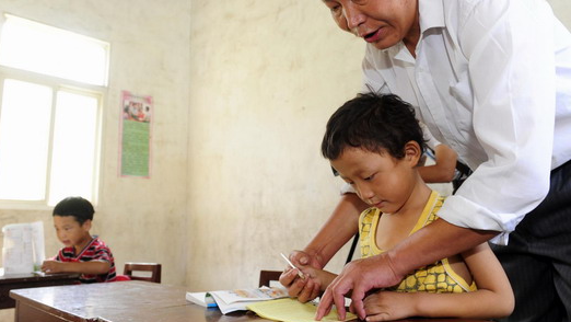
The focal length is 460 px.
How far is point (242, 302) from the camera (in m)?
1.16
